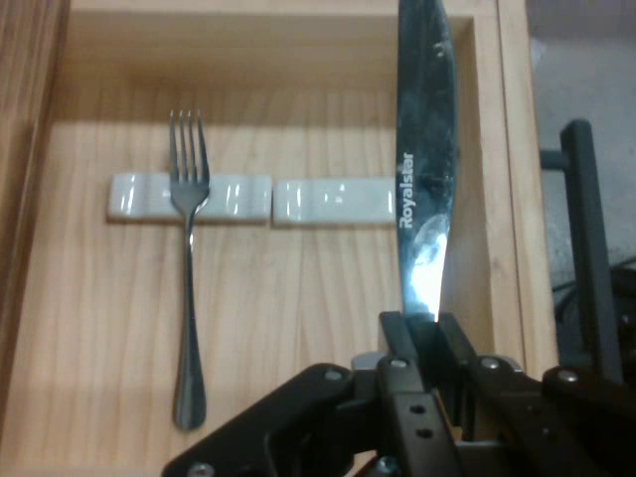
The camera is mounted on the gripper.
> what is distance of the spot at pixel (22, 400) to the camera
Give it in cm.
Maybe 39.4 cm.
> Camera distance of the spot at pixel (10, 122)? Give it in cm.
Estimated at 32.8 cm.
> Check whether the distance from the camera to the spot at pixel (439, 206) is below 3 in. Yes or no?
no
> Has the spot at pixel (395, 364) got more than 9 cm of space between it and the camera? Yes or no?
yes
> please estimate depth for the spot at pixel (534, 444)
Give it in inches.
Depth: 3.9 in.
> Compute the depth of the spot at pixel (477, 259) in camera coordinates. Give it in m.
The depth is 0.342 m.
